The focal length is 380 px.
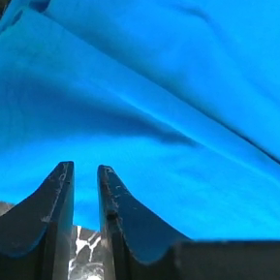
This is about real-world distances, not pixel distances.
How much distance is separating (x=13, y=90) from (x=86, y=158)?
0.06 m

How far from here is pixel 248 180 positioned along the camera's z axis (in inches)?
10.62

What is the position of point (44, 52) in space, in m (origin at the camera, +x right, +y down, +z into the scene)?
(-0.044, -0.040, 0.169)

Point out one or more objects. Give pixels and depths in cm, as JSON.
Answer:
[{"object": "shirt", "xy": [186, 63], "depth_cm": 20.2}]

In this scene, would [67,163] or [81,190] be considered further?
[81,190]

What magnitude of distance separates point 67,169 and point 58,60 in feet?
0.21

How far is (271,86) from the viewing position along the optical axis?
0.23 meters

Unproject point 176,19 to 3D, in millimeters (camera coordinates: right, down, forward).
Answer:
(18, -59, 186)

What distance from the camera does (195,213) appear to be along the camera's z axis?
0.27 meters

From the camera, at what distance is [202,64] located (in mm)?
206

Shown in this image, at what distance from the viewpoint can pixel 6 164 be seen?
0.590 feet

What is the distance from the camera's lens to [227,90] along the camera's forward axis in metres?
0.22

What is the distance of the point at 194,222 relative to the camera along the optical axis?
27.1 centimetres

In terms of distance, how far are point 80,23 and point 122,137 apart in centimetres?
6.4

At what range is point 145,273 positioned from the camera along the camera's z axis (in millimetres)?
47

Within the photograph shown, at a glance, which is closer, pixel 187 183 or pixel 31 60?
pixel 31 60

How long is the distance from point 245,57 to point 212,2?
0.04 m

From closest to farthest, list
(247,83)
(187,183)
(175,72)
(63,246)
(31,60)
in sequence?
(63,246) < (31,60) < (175,72) < (247,83) < (187,183)
